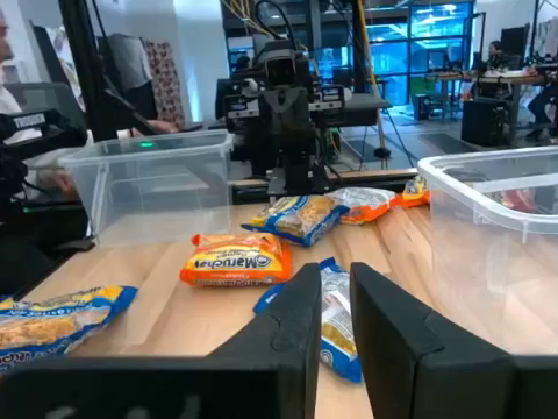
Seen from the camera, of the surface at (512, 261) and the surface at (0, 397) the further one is the surface at (512, 261).
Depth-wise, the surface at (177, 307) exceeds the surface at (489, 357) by 38.5 cm.
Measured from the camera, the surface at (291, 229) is 54.2 cm away.
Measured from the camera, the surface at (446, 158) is 38.1 cm away.
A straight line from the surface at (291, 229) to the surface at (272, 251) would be 6.7 cm long.
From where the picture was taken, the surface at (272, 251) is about 48.5 cm away.
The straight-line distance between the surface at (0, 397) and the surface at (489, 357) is 6.1 cm.
